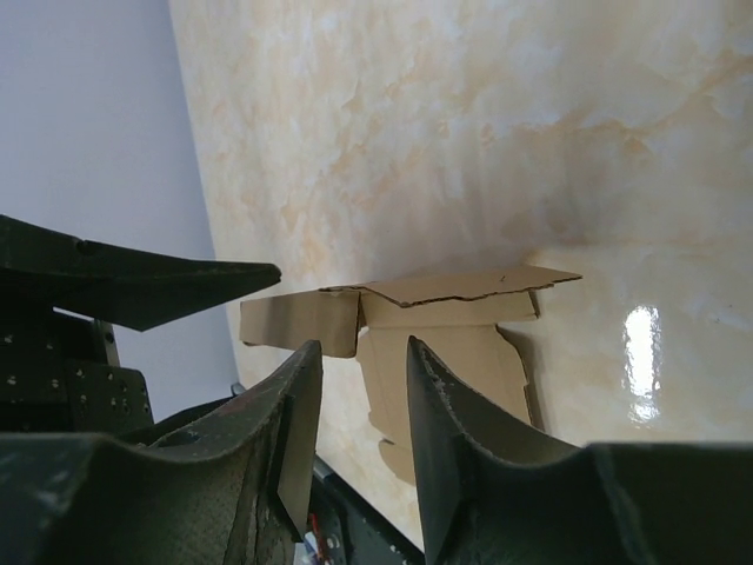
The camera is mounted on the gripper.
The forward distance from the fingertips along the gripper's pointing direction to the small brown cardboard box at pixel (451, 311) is 0.063 meters.
